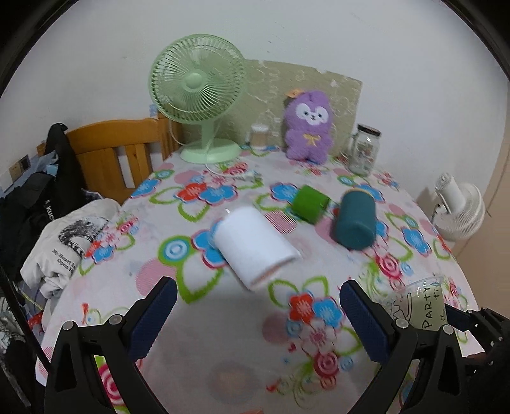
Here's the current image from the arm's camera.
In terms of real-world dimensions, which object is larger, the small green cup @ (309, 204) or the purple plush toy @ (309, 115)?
purple plush toy
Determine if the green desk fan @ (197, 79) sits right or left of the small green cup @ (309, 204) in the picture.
left
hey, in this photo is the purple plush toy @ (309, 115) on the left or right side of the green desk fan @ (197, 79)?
right
